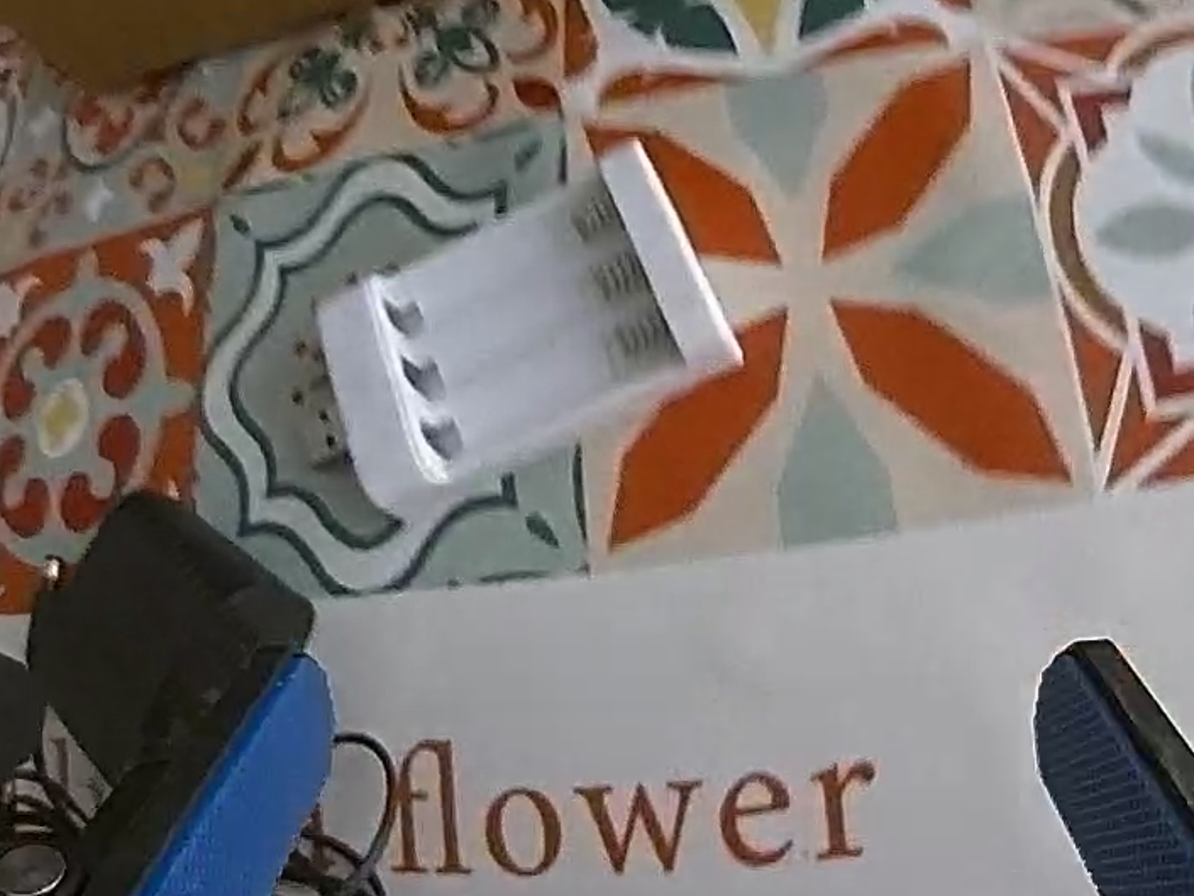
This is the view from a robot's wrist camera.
Q: A gripper sweeps horizontally across the image from the right edge to the left edge. Which does it pass first, the charger or the adapter?
A: The charger.
Q: If you trim the photo inward from its left edge, which gets cut off first, the charger or the adapter?
A: The adapter.
